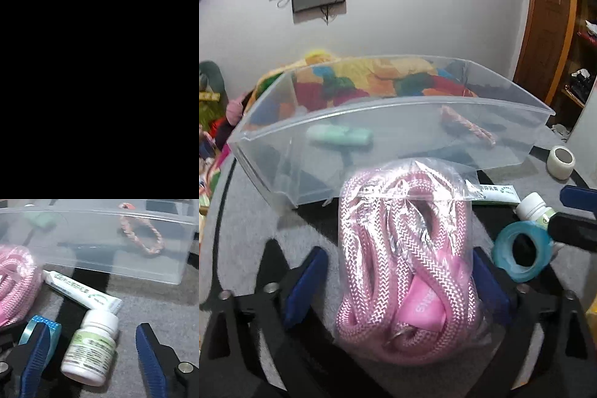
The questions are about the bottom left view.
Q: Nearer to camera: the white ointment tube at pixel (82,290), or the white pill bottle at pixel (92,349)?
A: Closer: the white pill bottle
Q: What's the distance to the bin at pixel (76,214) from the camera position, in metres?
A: About 0.138 metres.
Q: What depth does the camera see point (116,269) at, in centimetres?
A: That's 18.0 centimetres.
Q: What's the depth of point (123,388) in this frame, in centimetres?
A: The depth is 13.1 centimetres.
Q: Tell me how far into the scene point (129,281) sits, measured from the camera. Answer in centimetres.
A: I'd estimate 18.1 centimetres.
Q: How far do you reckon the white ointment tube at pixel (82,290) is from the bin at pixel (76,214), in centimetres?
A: I get 6.2 centimetres.
